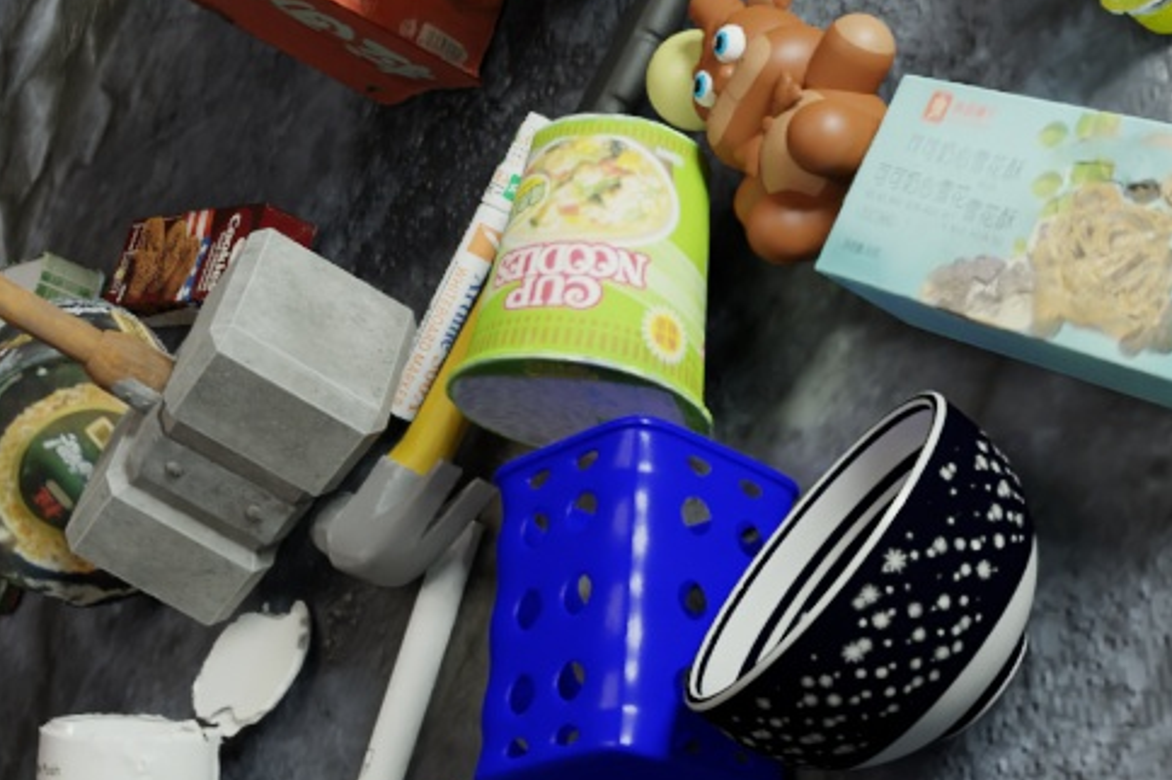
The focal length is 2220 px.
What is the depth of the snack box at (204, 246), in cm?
116.1
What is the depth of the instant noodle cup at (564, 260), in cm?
83.1
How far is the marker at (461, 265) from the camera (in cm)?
98.1
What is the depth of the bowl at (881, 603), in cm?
66.7
